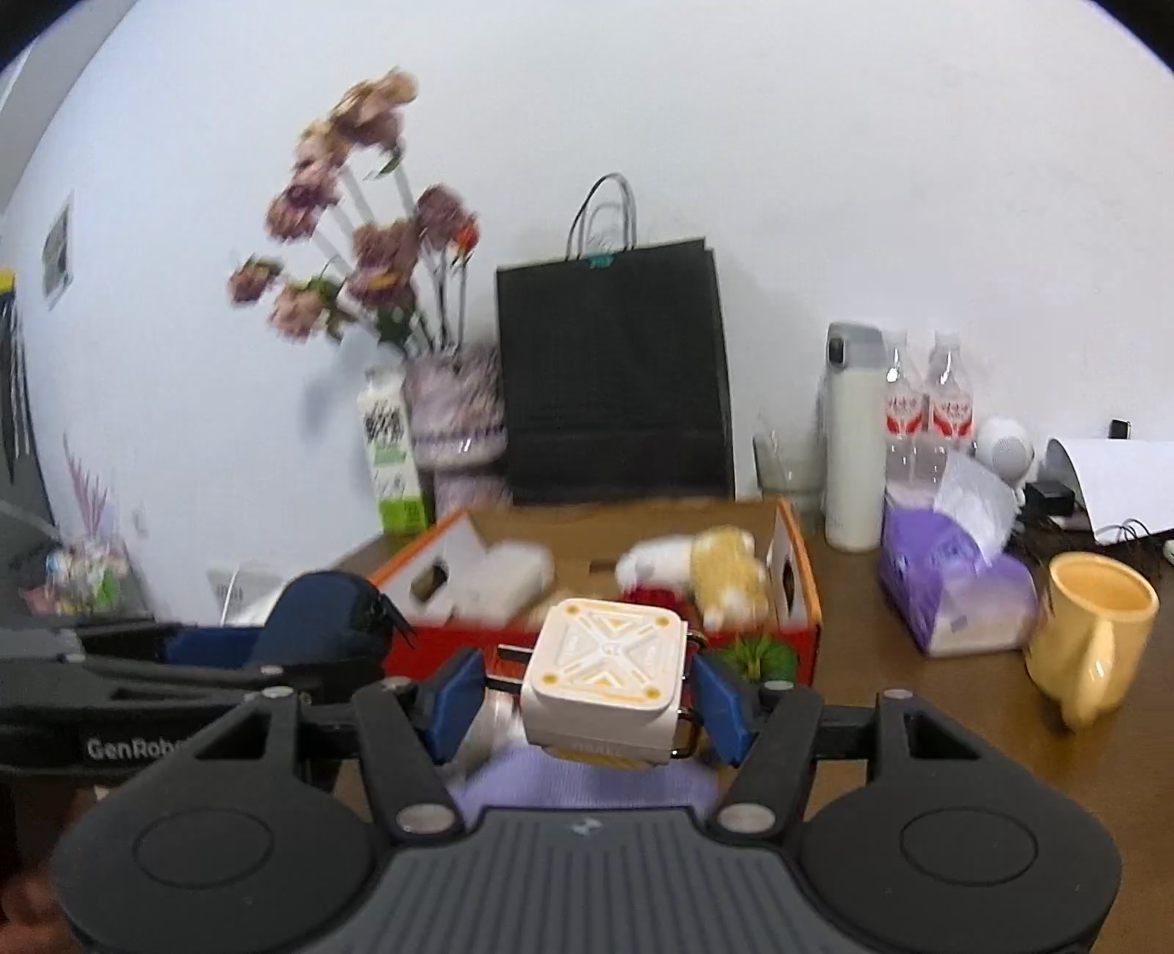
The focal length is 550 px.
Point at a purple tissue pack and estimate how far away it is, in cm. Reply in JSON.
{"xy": [960, 604], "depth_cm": 32.1}
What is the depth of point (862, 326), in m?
0.447
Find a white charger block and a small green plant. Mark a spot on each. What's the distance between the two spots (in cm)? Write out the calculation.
White charger block: at (601, 687), depth: about 13.0 cm
Small green plant: at (764, 657), depth: about 30.0 cm
Difference in the image plane: about 10.5 cm
Depth difference = 30.0 - 13.0 = 17.0 cm
Distance = sqrt(difference in the image plane^2 + depth difference^2) = sqrt(10.5^2 + 17.0^2) = 20.0 cm
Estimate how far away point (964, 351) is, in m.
0.518
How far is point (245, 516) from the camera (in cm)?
102.4
